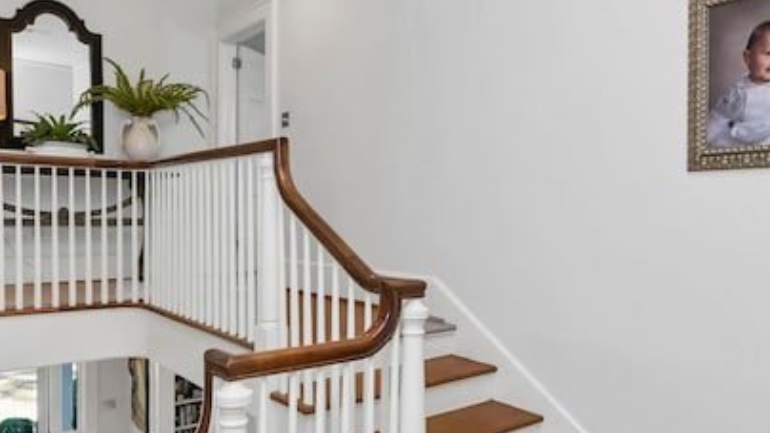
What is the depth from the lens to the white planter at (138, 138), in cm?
430.5
